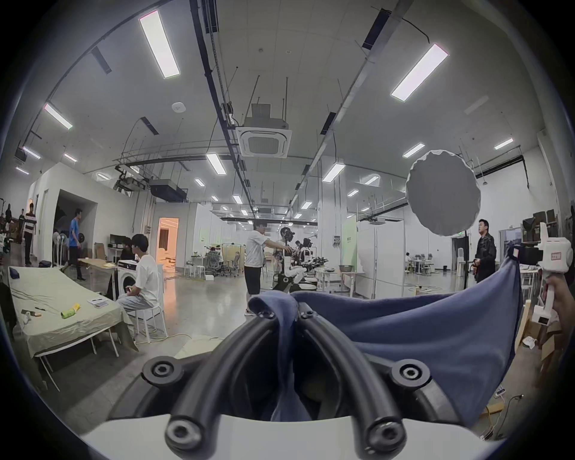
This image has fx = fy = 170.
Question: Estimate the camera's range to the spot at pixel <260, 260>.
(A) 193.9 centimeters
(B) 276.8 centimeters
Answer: B

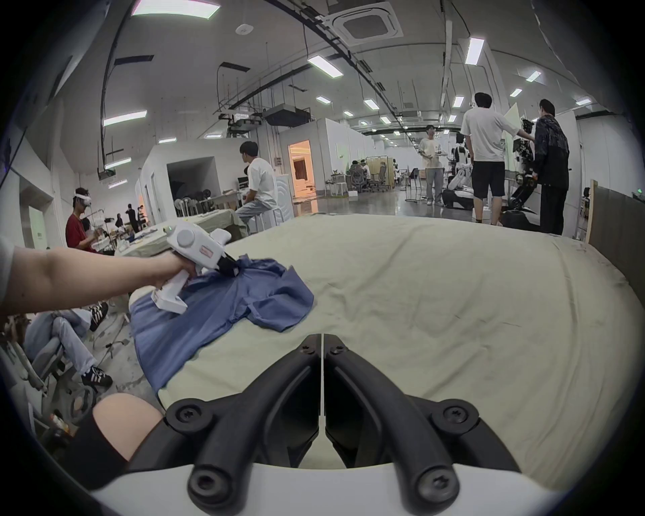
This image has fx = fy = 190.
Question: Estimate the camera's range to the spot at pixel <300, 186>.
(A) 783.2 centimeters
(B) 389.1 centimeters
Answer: A

